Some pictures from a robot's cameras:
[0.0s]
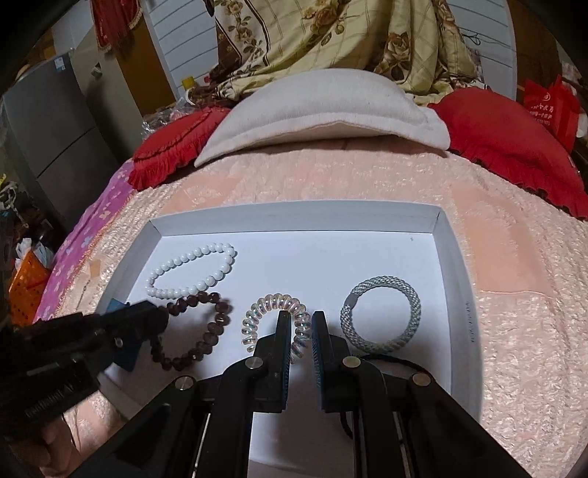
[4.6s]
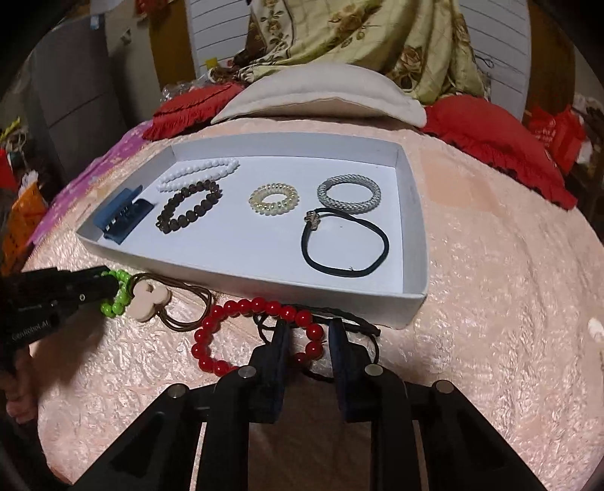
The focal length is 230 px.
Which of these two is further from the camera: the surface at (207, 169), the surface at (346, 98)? The surface at (346, 98), it's more distant.
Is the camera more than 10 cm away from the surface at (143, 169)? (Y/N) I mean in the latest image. Y
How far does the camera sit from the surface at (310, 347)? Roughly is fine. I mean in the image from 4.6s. Somewhere near 12 cm.
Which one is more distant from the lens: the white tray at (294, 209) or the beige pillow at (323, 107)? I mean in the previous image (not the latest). I'd go with the beige pillow.
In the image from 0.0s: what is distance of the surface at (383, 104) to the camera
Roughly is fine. Somewhere near 24 cm.
